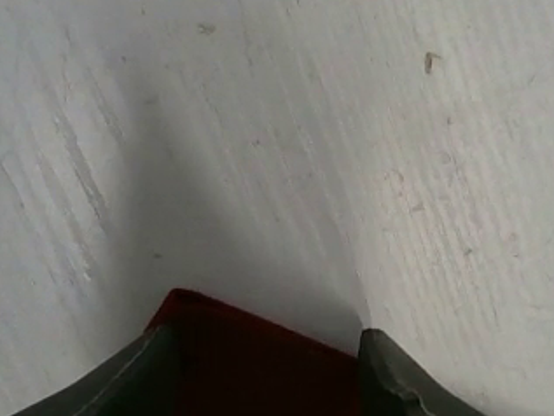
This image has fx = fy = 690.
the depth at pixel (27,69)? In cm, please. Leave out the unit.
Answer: 13.2
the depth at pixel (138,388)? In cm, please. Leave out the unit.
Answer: 11.4
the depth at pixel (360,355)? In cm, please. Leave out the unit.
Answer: 14.8
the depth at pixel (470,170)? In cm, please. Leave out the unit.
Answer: 13.9
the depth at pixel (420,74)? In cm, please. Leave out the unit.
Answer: 13.4
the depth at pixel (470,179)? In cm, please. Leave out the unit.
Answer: 14.0
